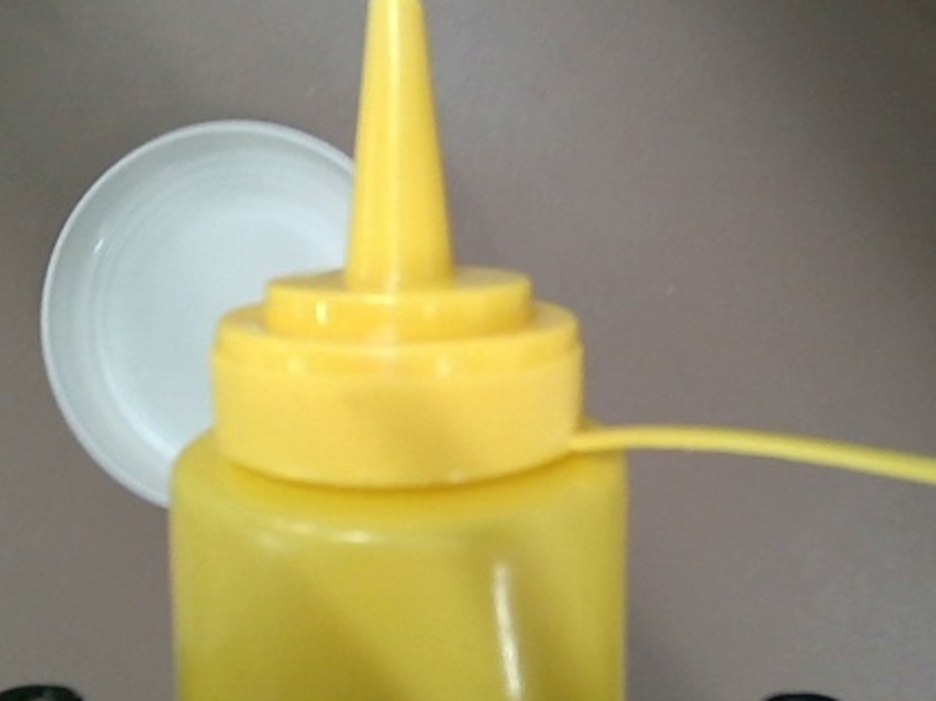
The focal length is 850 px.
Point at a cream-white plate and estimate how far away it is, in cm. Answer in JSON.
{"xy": [220, 207], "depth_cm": 43.9}
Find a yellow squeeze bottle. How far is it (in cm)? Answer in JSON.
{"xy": [396, 543], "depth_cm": 8.3}
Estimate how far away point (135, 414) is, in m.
0.445
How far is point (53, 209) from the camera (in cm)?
44.9
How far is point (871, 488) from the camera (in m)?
0.440
